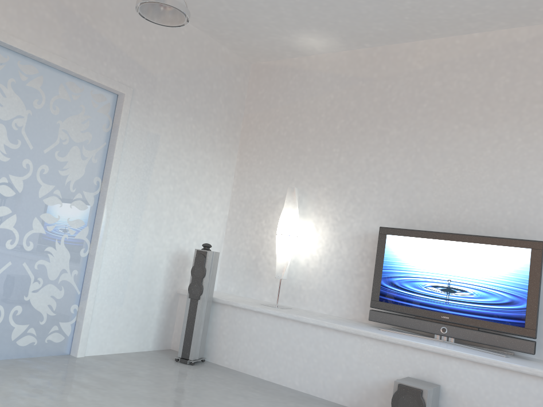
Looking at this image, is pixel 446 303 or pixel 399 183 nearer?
pixel 446 303

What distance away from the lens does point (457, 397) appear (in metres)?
3.81

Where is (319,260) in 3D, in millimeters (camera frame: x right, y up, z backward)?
(499, -601, -5349)

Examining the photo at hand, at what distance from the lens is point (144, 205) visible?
5.11 m

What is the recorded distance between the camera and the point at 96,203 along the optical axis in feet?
15.6

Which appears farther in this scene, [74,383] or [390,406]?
[390,406]

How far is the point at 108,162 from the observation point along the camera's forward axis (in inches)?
189

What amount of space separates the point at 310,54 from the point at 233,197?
191cm

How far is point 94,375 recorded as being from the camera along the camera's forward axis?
13.4 ft

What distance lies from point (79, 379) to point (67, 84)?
2484 millimetres

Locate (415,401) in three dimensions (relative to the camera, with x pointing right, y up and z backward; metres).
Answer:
(1.02, -1.41, -3.64)

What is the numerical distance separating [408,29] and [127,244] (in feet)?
11.3

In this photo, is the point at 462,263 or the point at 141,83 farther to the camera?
the point at 141,83

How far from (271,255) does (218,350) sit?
46.6 inches

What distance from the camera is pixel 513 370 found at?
11.8 ft

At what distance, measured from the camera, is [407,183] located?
494cm

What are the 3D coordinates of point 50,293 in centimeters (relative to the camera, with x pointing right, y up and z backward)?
(-193, -79, -444)

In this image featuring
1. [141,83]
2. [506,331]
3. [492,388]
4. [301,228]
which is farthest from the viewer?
[301,228]

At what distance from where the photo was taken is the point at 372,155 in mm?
5204

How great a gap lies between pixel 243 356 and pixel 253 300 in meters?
0.73

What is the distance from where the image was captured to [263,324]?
16.1 feet

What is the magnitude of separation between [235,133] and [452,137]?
2573 mm

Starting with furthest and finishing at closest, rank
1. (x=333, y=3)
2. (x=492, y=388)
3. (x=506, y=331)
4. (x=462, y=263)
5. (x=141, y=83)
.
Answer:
(x=141, y=83) > (x=333, y=3) > (x=462, y=263) > (x=506, y=331) > (x=492, y=388)
